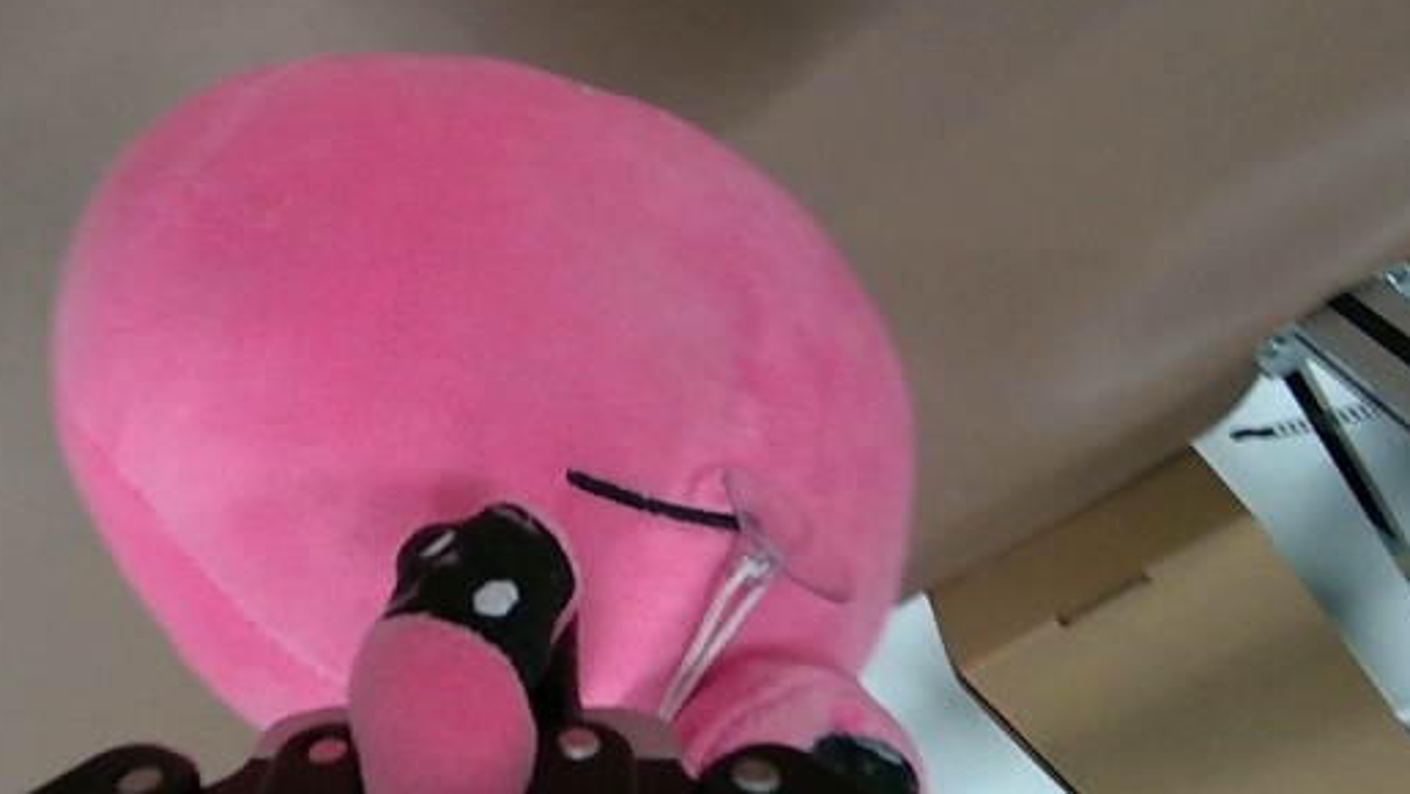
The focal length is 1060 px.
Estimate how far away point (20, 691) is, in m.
0.622
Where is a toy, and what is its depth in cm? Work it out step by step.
Pixel: (390, 299)
Edges: (126, 573), (886, 336)
Size in pixels = sqrt((886 - 126)^2 + (573 - 336)^2) = 796 px
Physical size: about 11.7 cm
Depth = focal length * physical size / size in pixels = 1060 * 11.7 / 796 = 15.6 cm
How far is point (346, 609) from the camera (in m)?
0.135
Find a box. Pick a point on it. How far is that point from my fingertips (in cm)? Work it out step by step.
Where the fingertips would meet: pixel (487, 661), depth: about 16.4 cm
Box: pixel (1148, 647), depth: about 55.0 cm
Forward = object depth - fingertip depth = 55.0 - 16.4 = 38.6 cm
Right of the fingertips: about 32.1 cm
Down from the fingertips: about 13.5 cm
Straight-line distance = sqrt(forward^2 + right^2 + down^2) = sqrt(38.6^2 + 32.1^2 + 13.5^2) = 52.0 cm
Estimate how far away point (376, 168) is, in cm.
23.3
